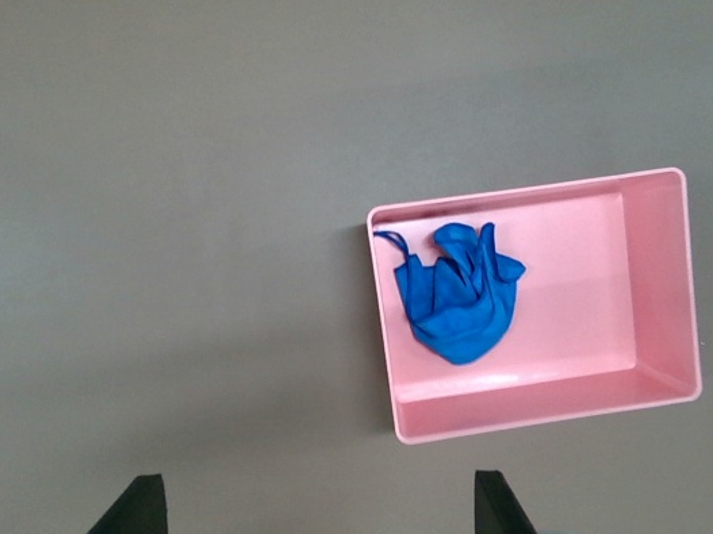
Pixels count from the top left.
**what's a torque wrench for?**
It tightens a bolt or nut to a set torque.

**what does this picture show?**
It shows a blue piece of fabric lying in a pink plastic bin on a grey surface, with gripper tips at the bottom edge.

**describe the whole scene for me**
A pink rectangular bin sits on a plain grey surface, toward the right of the view. A crumpled blue fabric item with a thin cord or strap lies inside it. Two dark gripper tips show at the bottom edge.

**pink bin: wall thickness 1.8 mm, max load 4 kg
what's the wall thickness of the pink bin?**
1.8 mm

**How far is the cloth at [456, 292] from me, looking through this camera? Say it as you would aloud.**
sixty centimetres

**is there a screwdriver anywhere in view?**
No, there's no screwdriver in view.

